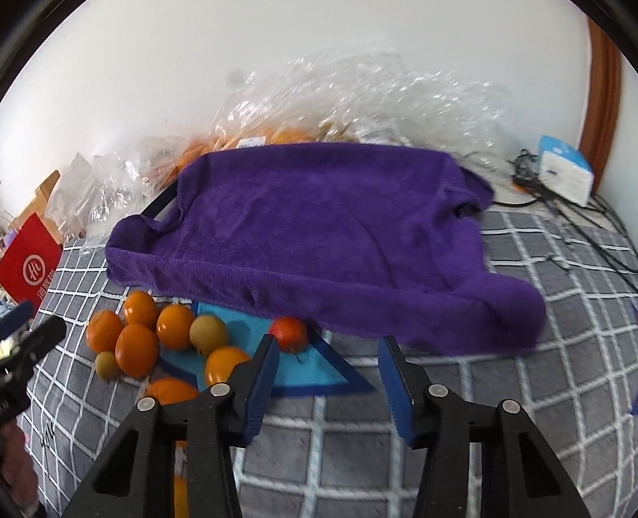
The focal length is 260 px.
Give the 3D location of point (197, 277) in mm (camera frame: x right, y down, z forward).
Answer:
(-84, 12, 163)

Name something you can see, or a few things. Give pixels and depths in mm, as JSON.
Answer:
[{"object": "small red fruit", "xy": [288, 333], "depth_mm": 141}, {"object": "purple towel", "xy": [323, 226], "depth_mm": 221}]

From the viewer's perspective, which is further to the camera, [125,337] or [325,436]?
[125,337]

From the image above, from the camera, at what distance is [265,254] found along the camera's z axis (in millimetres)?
206

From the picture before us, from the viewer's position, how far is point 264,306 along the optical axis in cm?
15.9

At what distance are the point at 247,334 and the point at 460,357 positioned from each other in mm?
137

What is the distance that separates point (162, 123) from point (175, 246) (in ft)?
1.291

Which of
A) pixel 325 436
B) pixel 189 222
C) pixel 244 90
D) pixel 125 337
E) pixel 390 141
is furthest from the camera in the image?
pixel 244 90

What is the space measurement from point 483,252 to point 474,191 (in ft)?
0.419

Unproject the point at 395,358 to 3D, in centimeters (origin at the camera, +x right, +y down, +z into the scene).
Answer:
(3.0, 3.9, 9.2)

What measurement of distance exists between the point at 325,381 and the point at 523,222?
236 mm

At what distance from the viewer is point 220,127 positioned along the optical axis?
0.358 m

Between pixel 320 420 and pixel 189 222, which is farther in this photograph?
pixel 189 222

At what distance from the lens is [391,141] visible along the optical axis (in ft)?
0.927

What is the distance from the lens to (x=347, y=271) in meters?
0.182

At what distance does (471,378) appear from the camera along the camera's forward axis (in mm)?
119

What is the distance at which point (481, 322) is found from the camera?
4.61 inches

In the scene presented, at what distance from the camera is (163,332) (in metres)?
0.146
